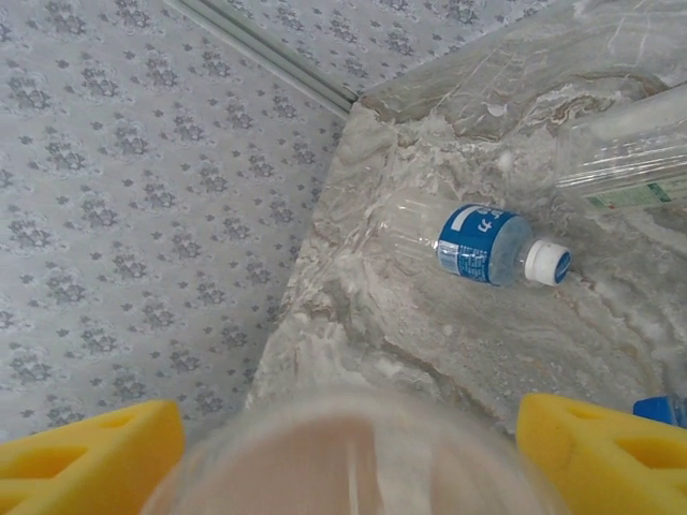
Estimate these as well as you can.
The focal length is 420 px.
**Question:** Held up at the same distance, which would hide a larger area of the wall behind it, the white cap seen at (547, 263) or the Pocari Sweat bottle seen at (483, 244)?
**Answer:** The Pocari Sweat bottle

**Question:** If the white cap seen at (547, 263) rested centered on top of the Pocari Sweat bottle seen at (483, 244), would it hide the Pocari Sweat bottle seen at (483, 244) from a camera looking straight down?
**Answer:** No

